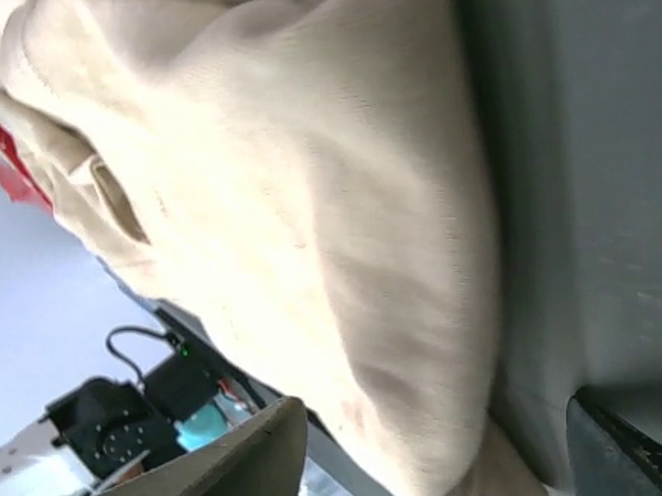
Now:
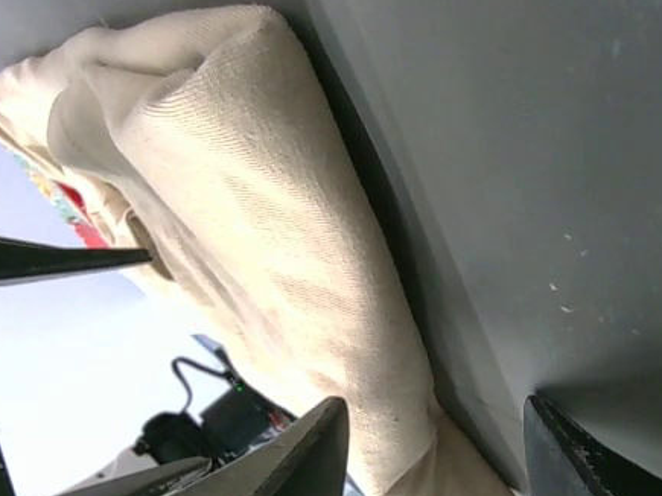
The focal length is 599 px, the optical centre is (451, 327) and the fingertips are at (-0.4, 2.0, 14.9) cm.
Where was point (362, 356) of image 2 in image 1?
[447, 358]
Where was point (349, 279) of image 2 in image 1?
[455, 272]
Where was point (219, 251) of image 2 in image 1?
[253, 221]
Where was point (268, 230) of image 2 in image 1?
[351, 207]
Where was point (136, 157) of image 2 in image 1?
[170, 101]
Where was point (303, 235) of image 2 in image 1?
[405, 217]
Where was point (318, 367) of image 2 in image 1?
[375, 363]
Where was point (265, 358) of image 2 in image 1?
[265, 337]
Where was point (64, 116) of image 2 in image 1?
[28, 37]
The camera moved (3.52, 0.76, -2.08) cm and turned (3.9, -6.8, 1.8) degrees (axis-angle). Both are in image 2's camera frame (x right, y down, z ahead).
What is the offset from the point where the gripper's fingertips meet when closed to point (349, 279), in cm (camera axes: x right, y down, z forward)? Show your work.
Same point in image 1: (455, 272)
Lens distortion: small
Corrected for the turn = (455, 272) rotated by (-3.9, 6.8, -1.8) degrees = (525, 311)
Shift in x = 525 - 349 = 176 px
Pixels from centre = 525 - 451 = 74 px
Depth = (focal length * move right - pixels from centre * move ahead) / shift = (599 * 3.52 - 74 * (-2.08)) / 176 = (2108.48 - (-153.92)) / 176 = 2262.4 / 176 = 12.9 cm
Right of the camera = (x - centre x) * depth / focal length = (349 - 451) * 12.9 / 599 = -2.2 cm
Down from the camera = (y - centre y) * depth / focal length = (279 - 327) * 12.9 / 599 = -1.0 cm
From the fingertips = (right, down, depth) - fingertips = (-2.2, -1.0, 12.9) - (-0.4, 2.0, 14.9) = (-1.8, -3.0, -2.0) cm
Would closing now pinch that exact spot? no
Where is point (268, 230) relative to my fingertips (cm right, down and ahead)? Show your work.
Same point in image 1: (351, 207)
Lens distortion: small
Corrected for the turn = (351, 207) rotated by (-3.9, 6.8, -1.8) degrees = (421, 252)
Shift in x = 421 - 268 = 153 px
Pixels from centre = 421 - 451 = -30 px
Depth = (focal length * move right - pixels from centre * move ahead) / shift = (599 * 3.52 - (-30) * (-2.08)) / 153 = (2108.48 - 62.4) / 153 = 2046.08 / 153 = 13.4 cm
Right of the camera = (x - centre x) * depth / focal length = (268 - 451) * 13.4 / 599 = -4.1 cm
Down from the camera = (y - centre y) * depth / focal length = (230 - 327) * 13.4 / 599 = -2.2 cm
From the fingertips = (right, down, depth) - fingertips = (-4.1, -2.2, 13.4) - (-0.4, 2.0, 14.9) = (-3.7, -4.2, -1.5) cm
Would closing now pinch that exact spot? no
